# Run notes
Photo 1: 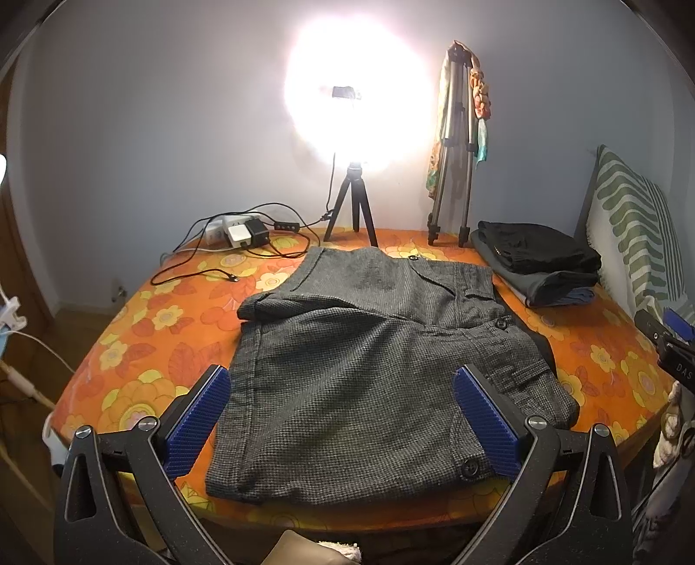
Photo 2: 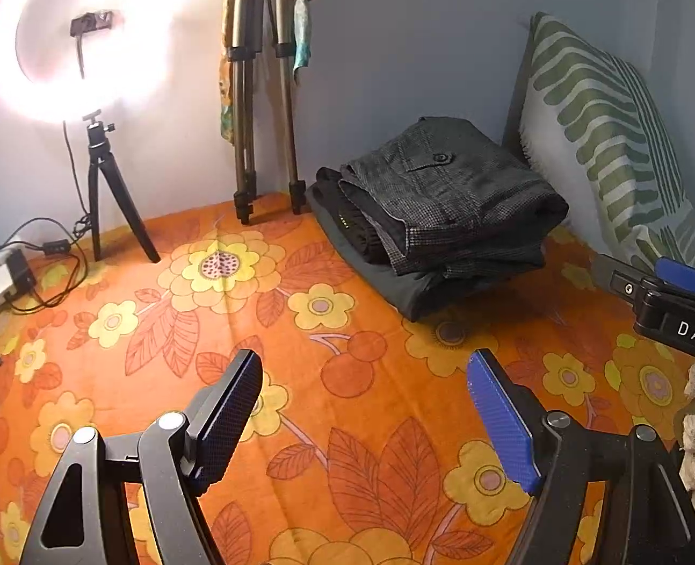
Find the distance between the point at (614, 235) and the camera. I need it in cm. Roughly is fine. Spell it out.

Forty-seven centimetres

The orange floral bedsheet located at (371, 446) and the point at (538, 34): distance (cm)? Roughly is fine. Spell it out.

Eighty centimetres

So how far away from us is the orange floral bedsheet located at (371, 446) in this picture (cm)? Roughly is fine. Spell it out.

Twenty-four centimetres

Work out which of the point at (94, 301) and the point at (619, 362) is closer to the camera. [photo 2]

The point at (619, 362)

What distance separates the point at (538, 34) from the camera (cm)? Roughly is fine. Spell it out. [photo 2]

Forty-seven centimetres

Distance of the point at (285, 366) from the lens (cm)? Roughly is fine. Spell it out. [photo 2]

Thirty centimetres

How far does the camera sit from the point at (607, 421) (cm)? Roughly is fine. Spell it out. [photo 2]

Twenty-four centimetres

